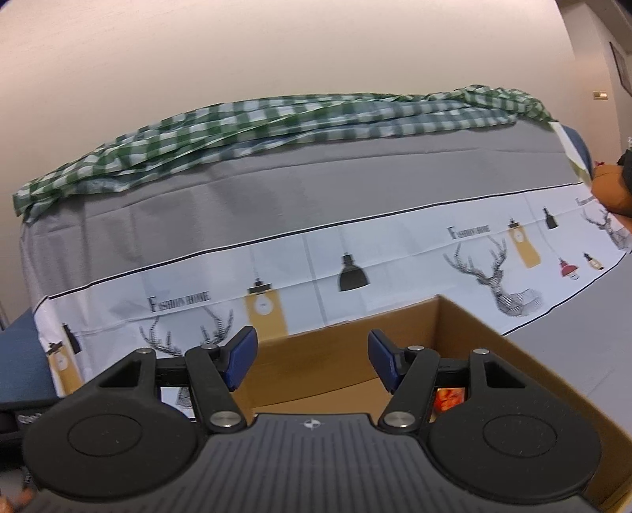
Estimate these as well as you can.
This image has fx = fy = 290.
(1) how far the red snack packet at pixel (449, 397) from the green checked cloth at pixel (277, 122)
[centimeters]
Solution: 54.9
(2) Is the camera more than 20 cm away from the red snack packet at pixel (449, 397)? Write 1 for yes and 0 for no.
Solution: 1
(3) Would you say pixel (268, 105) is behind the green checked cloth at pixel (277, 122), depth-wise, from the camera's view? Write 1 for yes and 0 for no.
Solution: 1
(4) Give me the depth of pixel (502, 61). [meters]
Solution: 0.771
